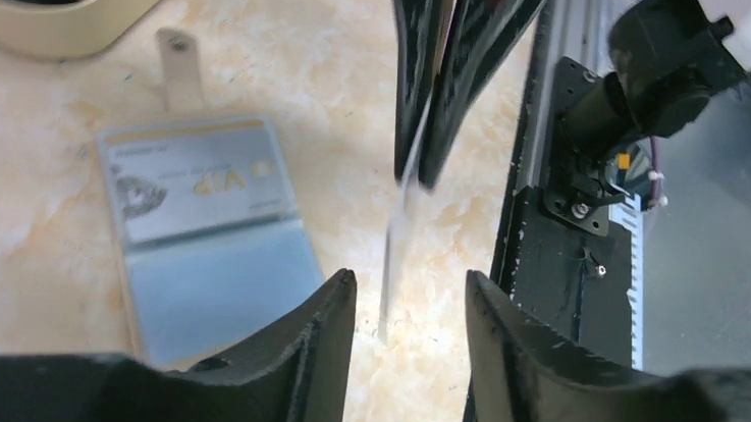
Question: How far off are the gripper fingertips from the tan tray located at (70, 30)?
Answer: 23.8 cm

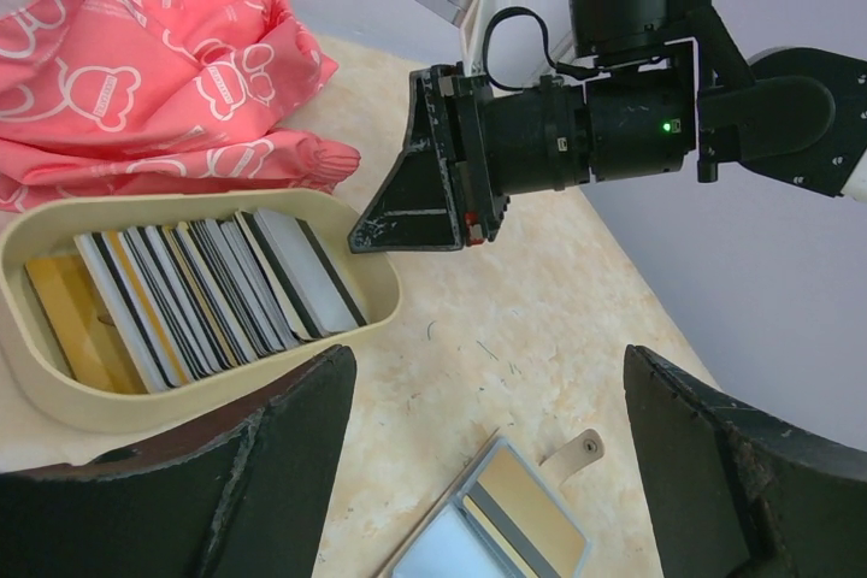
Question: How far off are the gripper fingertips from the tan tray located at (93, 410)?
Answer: 17.0 cm

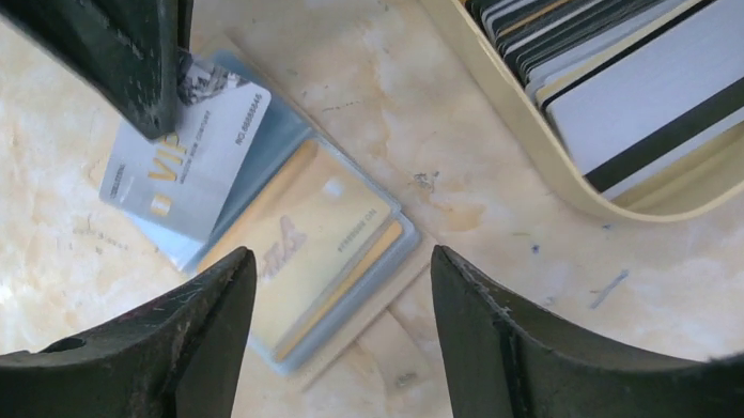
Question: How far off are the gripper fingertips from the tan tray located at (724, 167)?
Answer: 17.8 cm

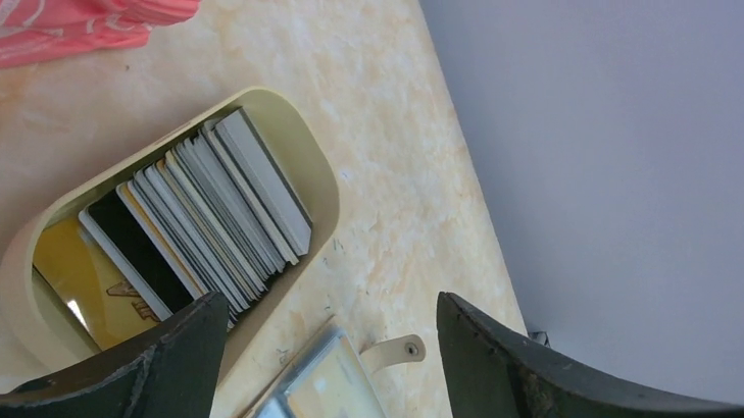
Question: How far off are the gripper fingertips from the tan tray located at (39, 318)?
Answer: 10.1 cm

